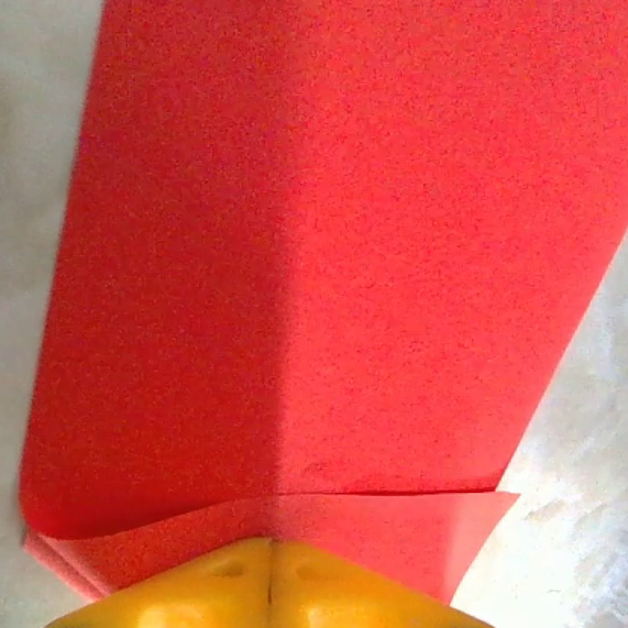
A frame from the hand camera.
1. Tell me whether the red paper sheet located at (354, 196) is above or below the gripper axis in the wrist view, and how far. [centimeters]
5.7 cm up
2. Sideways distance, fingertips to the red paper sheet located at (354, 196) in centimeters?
1.0 cm to the right
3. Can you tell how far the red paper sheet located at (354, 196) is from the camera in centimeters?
7.5 cm
